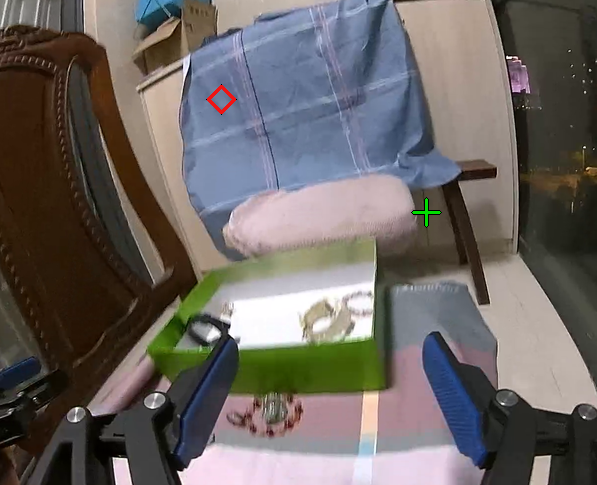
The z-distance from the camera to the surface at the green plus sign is 113.3 cm.
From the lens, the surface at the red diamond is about 110.0 cm away.
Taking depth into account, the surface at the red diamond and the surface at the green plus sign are 93.6 cm apart.
